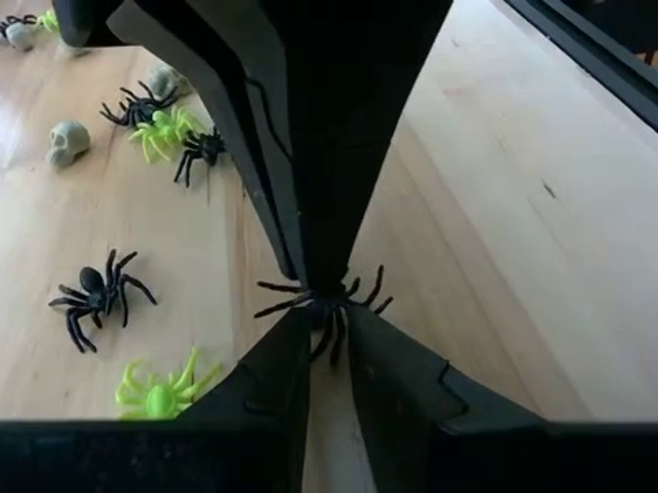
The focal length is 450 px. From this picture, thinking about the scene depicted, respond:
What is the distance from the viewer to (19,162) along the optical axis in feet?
0.562

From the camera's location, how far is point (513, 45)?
19.0cm

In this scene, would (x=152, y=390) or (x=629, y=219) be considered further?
(x=629, y=219)

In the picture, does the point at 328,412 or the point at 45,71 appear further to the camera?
the point at 45,71

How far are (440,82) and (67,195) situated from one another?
148 mm

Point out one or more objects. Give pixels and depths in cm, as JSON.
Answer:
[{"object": "pale skull", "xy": [66, 141], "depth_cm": 16.3}, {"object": "black spider", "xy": [95, 296], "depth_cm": 12.0}]

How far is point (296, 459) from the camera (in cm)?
6.3

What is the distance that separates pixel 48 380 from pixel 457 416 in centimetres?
10.4

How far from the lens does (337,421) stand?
99mm

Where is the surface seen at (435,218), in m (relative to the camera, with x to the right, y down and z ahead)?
(0.031, -0.008, 0.134)

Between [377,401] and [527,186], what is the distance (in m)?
0.089

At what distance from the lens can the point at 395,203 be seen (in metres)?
0.139

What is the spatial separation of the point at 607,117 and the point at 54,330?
0.187 m

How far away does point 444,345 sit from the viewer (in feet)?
0.355

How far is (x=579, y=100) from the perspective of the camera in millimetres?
163

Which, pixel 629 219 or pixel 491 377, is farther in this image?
pixel 629 219

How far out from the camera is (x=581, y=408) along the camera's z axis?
97mm

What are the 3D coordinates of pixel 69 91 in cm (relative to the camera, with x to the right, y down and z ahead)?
(-12.6, -7.5, 20.4)
